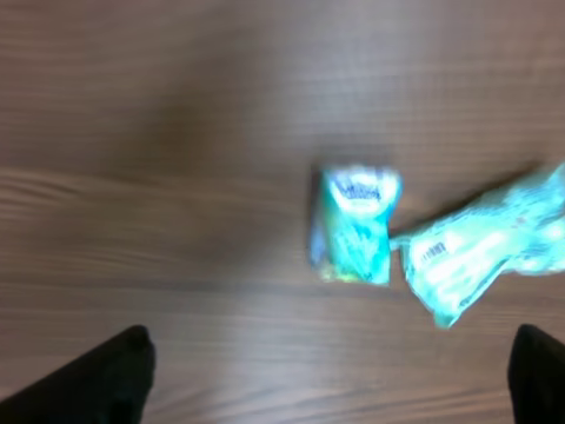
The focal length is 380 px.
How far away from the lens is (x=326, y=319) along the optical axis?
0.965 feet

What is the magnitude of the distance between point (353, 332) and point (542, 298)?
159mm

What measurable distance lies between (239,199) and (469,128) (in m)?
0.167

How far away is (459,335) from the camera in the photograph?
0.995 feet

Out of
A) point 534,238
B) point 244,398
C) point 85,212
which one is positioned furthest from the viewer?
point 244,398

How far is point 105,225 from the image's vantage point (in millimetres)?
268

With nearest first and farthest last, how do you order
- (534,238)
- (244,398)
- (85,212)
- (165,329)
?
(534,238)
(85,212)
(165,329)
(244,398)

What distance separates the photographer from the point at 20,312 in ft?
0.930

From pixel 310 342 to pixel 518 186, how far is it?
0.191 metres

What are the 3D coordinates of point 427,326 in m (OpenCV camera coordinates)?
(0.117, 0.093, 0.300)

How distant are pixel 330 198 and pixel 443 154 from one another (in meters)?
0.092

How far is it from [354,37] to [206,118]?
0.353 ft

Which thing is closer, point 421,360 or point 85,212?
point 85,212

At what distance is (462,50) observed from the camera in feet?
0.795

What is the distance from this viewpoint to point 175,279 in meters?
0.280

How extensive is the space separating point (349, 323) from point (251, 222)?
0.367 feet

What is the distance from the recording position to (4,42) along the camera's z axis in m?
0.235

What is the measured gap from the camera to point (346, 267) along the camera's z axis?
9.71 inches

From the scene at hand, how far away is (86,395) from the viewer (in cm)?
6.6

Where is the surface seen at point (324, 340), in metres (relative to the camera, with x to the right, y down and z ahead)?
(0.033, 0.102, 0.300)

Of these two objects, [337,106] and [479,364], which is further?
[479,364]

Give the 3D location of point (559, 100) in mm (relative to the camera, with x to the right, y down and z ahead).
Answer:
(195, -79, 253)

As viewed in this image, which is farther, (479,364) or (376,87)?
(479,364)
